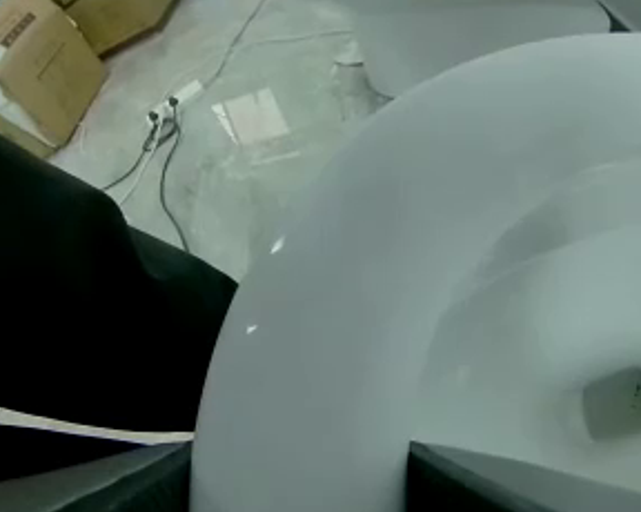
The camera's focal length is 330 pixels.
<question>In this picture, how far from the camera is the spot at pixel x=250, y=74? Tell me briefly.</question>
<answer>Maybe 952 mm.</answer>
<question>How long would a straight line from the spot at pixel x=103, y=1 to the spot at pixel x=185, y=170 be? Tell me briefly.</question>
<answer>About 1248 mm apart.</answer>
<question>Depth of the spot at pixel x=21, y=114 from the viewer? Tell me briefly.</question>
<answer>938 mm or so.</answer>
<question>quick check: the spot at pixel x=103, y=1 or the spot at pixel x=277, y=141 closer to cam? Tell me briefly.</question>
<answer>The spot at pixel x=277, y=141, I think.</answer>
